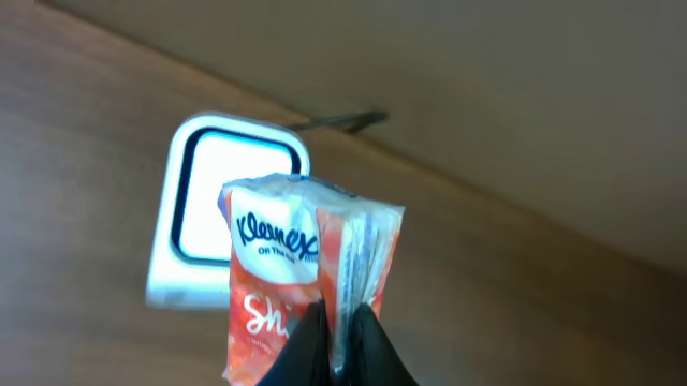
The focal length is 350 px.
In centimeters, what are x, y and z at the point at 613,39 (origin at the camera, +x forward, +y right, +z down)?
(21.7, 17.2, -9.7)

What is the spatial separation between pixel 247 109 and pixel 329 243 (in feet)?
0.879

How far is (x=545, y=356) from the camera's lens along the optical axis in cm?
40.2

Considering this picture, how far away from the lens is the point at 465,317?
1.204ft

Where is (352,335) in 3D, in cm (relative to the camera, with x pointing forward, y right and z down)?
(7.9, 0.3, 3.2)

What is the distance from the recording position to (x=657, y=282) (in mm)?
558

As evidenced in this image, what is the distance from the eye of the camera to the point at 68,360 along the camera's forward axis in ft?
0.719

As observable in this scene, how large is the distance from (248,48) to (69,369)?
0.851 feet

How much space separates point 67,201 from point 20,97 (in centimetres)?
8.5

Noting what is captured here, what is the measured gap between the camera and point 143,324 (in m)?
0.242

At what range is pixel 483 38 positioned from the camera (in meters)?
0.235

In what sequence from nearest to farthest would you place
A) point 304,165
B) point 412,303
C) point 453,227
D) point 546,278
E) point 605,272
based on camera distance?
point 304,165
point 412,303
point 453,227
point 546,278
point 605,272

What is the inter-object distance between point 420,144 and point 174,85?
24.3 centimetres

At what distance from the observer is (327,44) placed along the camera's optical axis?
26.6 cm

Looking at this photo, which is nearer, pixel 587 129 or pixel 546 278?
pixel 587 129

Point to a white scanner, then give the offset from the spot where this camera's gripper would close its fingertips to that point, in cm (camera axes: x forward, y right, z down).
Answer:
(199, 214), offset (11.6, -8.5, -2.1)

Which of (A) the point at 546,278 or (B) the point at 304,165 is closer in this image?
(B) the point at 304,165

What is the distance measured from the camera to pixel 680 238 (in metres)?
0.456
